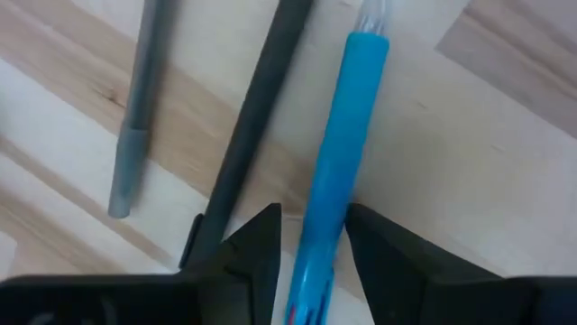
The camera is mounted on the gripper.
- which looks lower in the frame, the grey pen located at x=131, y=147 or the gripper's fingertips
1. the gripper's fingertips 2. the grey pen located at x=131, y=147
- 1. the gripper's fingertips
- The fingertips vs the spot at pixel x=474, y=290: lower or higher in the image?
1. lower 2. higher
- 2. higher
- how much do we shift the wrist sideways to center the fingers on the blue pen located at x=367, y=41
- Right: 1.2 cm.
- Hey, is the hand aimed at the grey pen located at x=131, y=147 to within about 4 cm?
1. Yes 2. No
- 2. No
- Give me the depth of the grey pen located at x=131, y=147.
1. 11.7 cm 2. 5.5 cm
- 1. 11.7 cm
